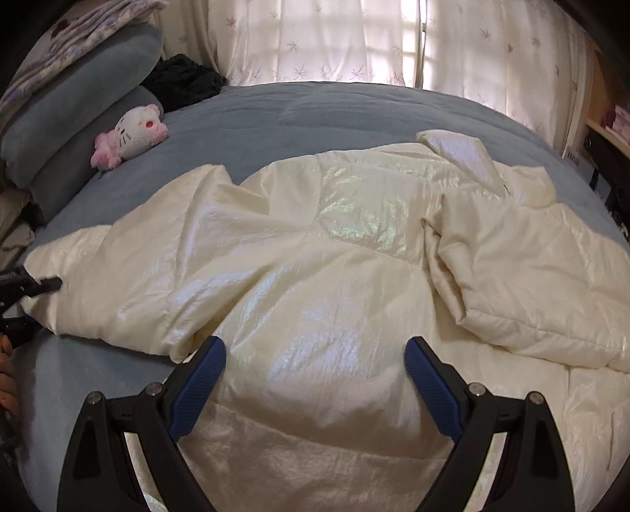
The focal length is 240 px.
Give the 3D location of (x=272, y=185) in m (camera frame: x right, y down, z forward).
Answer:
(-0.038, -0.078, 0.206)

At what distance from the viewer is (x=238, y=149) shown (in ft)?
1.22

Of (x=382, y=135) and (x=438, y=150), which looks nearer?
(x=438, y=150)

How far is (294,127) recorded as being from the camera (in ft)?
1.36

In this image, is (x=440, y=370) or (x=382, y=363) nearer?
(x=440, y=370)

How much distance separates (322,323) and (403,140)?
386mm

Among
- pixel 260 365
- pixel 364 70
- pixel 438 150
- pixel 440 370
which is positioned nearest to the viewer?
pixel 440 370

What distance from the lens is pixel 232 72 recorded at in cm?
86.7

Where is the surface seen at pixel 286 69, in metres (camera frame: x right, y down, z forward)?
(-0.138, -0.957, 0.848)

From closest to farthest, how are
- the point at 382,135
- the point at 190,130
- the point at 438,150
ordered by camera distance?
the point at 438,150 → the point at 382,135 → the point at 190,130

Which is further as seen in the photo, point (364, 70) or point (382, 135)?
point (364, 70)

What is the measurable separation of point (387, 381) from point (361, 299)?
4.5cm

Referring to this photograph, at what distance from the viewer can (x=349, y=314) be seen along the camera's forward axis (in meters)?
0.12

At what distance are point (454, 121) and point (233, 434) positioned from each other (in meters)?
0.71

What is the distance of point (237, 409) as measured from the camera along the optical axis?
0.10 metres

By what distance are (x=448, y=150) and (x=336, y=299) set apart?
0.23m

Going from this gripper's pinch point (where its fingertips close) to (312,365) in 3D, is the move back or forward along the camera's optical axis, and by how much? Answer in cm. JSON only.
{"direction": "back", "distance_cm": 2.6}

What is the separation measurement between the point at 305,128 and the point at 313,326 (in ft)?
1.38

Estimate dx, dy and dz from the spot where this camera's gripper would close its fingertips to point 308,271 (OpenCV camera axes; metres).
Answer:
(-0.005, -0.038, 0.006)

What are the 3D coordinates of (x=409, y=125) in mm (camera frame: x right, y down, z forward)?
(196, -311, 417)

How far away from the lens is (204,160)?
0.37 m

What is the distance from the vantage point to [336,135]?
379 mm

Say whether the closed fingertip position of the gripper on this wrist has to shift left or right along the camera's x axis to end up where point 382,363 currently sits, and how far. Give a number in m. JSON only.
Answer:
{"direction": "right", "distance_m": 0.030}

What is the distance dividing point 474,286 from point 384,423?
9.4 cm

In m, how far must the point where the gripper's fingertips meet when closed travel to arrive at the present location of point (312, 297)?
0.03

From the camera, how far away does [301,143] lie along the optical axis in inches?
14.36

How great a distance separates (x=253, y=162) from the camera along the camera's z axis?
337mm
